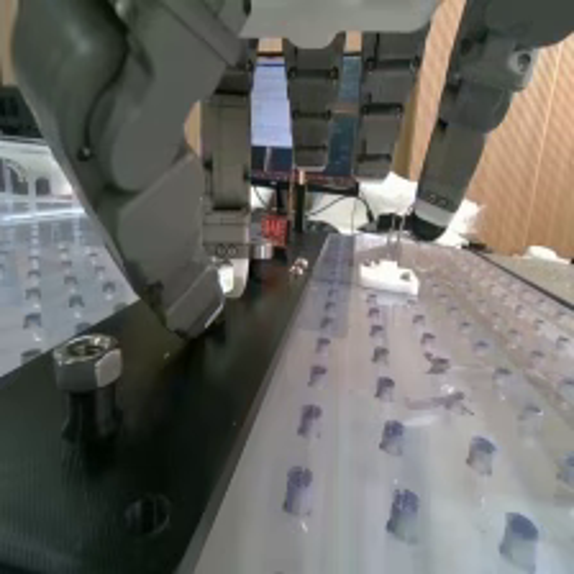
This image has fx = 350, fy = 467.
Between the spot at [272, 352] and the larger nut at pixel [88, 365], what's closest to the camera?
The larger nut at pixel [88, 365]
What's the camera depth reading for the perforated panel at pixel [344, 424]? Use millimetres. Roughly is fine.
101 mm
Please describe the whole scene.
A grey robotic hand reaches down from the top of the view over a black strip set between pale, see-through panels with rows of dark round marks. A metal nut sits on a dark post on the left, and a small white piece rests on the panel to the right. Behind the hand there is a screen and a wood-coloured surface.
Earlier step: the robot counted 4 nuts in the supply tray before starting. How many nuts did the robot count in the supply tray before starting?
4 nuts
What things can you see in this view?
I can see grey robot fingers, a metal nut on a dark post, a black surface, clear panels with rows of dark round marks, a small white piece and a screen in the background.
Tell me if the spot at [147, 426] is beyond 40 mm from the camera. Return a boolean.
True
